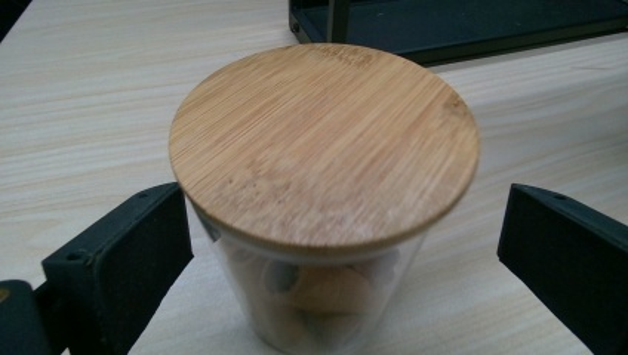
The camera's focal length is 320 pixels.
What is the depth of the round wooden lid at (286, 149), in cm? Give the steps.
Real size ≈ 6.2 cm
Edge pixels: (171, 149), (477, 149)
Size in the image = 477 - 171 = 306 px
Depth = focal length · real size / size in the image = 320 · 6.2 / 306 = 6.5 cm
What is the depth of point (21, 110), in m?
0.218
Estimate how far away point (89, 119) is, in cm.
21.2
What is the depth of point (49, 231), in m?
0.157
